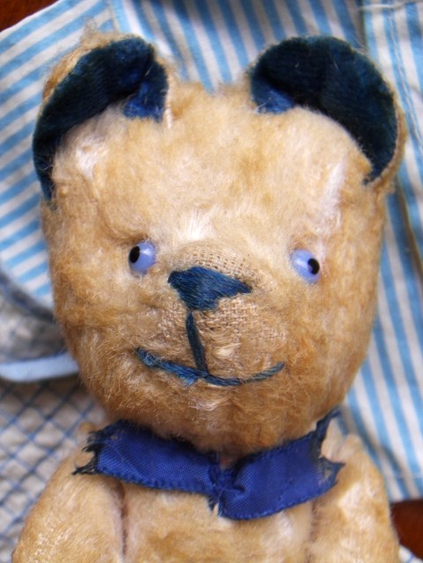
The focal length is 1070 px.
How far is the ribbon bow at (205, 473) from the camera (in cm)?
36.3
